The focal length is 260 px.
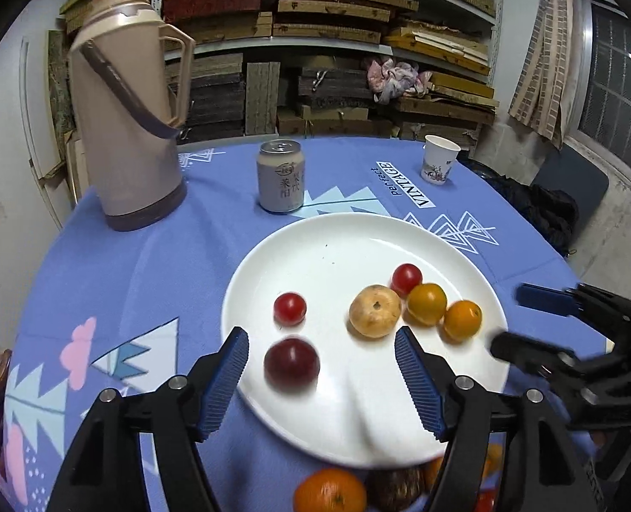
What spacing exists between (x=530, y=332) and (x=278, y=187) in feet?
1.201

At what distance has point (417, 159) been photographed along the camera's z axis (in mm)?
543

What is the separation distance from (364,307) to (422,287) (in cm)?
5.6

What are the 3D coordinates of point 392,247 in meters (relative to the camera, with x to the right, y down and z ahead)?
(0.089, -0.010, 0.293)

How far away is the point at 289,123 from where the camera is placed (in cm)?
121.3

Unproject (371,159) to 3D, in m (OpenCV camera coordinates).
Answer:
(0.116, -0.202, 0.514)

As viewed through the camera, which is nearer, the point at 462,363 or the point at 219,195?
the point at 462,363

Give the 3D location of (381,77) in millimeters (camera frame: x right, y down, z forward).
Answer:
(329, -913, 1071)

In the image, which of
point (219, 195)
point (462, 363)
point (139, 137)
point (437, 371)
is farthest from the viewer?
point (219, 195)

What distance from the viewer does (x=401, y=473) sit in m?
0.120

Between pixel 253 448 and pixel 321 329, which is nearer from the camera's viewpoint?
pixel 253 448

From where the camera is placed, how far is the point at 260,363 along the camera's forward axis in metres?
0.186

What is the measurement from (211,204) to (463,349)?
37.6 cm

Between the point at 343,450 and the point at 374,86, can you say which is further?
the point at 374,86

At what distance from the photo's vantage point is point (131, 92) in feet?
0.681

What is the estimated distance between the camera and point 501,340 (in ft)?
0.369

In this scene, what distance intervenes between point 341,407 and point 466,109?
1.630m

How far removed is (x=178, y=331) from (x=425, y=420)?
8.70 inches

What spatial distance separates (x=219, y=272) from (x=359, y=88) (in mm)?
1276

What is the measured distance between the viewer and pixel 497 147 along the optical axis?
1.308 m

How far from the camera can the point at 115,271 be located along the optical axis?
26.2cm

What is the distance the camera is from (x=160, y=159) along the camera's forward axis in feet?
1.005

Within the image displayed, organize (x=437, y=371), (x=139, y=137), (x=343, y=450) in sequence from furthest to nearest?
(x=139, y=137) > (x=343, y=450) > (x=437, y=371)
